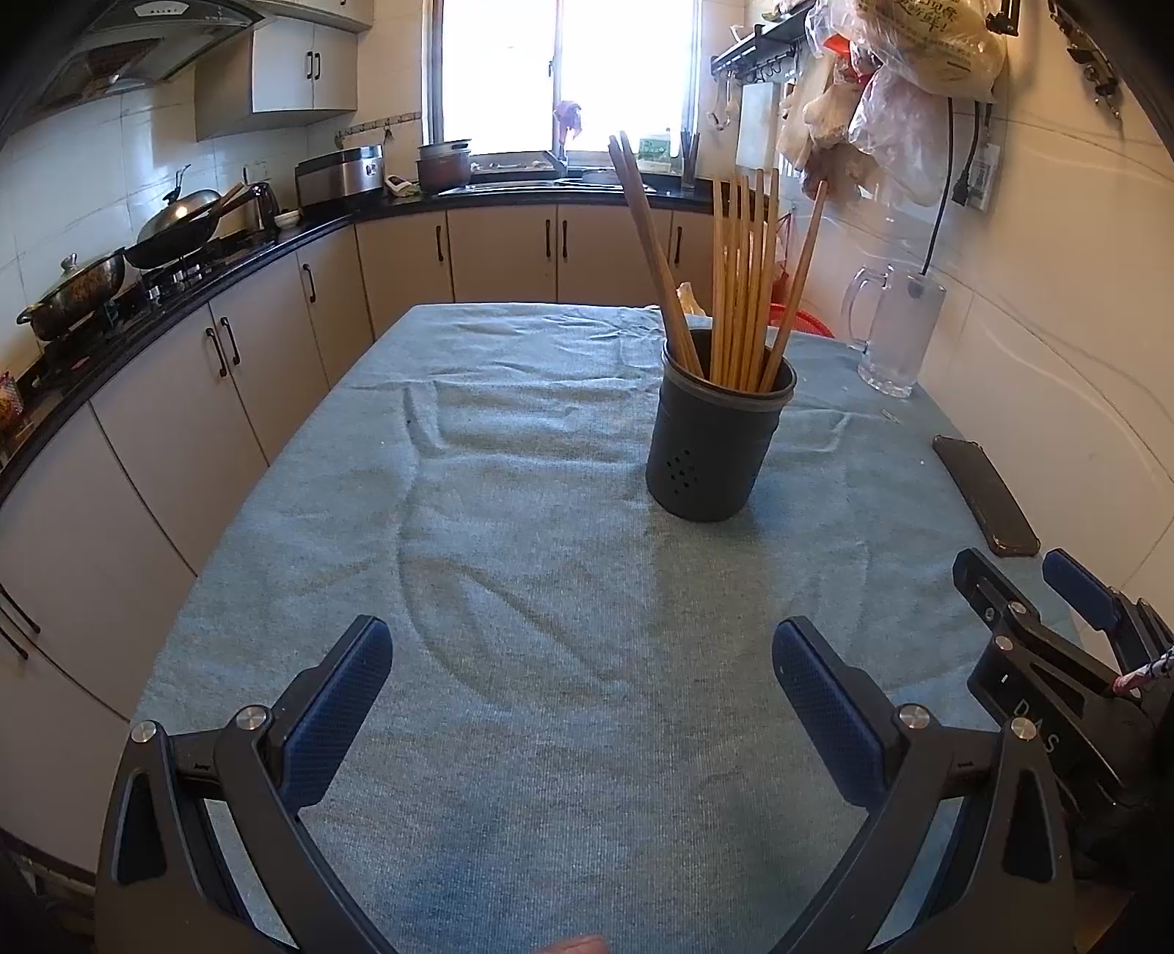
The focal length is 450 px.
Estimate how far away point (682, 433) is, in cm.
25.5
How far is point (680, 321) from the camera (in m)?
0.245
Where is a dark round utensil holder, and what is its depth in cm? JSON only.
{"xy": [711, 435], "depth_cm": 24.5}
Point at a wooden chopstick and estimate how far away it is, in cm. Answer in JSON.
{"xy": [780, 339], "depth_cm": 25.0}
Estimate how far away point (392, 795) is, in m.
0.154
